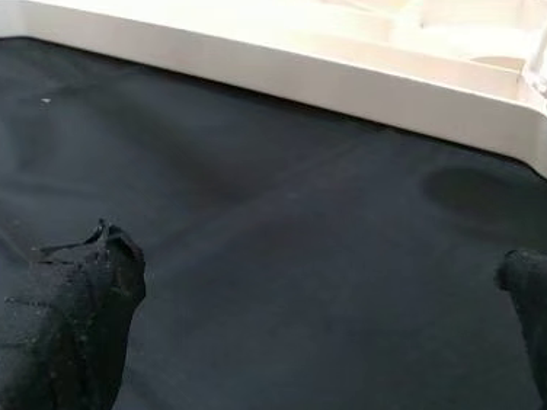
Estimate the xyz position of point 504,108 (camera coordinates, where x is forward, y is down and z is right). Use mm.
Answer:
(337, -57, 135)

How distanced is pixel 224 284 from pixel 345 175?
0.368 ft

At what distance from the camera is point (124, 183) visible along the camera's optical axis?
1.036ft

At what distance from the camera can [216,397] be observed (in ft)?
0.668

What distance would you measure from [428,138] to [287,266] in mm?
157

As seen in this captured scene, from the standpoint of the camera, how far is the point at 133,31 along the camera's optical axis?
1.482 ft

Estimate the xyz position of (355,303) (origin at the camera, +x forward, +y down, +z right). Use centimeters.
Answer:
(24.3, 4.0, 3.4)

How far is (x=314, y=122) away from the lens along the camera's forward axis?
15.09 inches

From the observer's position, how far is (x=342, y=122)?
1.261 ft

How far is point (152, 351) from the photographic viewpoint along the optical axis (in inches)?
8.70

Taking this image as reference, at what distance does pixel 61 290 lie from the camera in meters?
0.077

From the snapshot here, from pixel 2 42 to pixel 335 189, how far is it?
1.115 ft

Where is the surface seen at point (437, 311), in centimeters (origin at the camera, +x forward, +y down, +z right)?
(23.9, 4.4, 6.7)

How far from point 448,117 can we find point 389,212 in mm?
94

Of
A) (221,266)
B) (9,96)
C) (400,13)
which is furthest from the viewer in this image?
(400,13)

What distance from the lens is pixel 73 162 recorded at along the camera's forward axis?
0.335 m

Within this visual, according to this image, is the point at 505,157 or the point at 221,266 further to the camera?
the point at 505,157

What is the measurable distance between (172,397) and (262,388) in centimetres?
3.1

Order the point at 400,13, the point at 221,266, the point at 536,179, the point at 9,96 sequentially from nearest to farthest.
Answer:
the point at 221,266 < the point at 536,179 < the point at 9,96 < the point at 400,13

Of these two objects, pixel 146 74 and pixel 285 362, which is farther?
pixel 146 74

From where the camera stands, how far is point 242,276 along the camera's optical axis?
0.256 meters

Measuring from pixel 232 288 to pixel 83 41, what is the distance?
316 mm

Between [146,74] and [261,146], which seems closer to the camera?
[261,146]
